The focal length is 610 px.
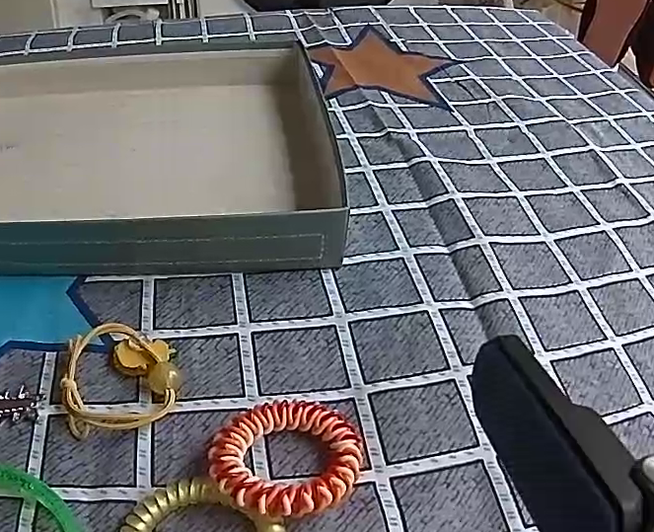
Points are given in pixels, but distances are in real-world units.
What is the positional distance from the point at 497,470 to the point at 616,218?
0.630 feet

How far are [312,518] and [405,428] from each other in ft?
0.17

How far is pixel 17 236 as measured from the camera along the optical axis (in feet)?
0.85

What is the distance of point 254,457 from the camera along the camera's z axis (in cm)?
22.2

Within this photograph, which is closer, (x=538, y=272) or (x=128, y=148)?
(x=538, y=272)

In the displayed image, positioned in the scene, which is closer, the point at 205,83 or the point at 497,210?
the point at 497,210

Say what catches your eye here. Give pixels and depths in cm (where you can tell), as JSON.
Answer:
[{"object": "table", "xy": [576, 247], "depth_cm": 32.1}, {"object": "gold cord bracelet", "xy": [122, 377]}]

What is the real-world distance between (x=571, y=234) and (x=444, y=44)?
0.27 meters

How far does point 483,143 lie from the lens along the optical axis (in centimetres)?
39.6

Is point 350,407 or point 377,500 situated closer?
point 377,500

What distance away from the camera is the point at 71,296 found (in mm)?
273

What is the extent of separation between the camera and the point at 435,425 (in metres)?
0.23

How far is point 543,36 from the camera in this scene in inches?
22.06

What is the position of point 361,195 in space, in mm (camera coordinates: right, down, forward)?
(20, -40, 347)

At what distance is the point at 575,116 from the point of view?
0.43 meters

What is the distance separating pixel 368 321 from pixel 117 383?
0.11m

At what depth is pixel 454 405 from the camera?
24.3cm

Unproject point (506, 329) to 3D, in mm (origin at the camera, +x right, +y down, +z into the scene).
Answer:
(84, 31, 274)
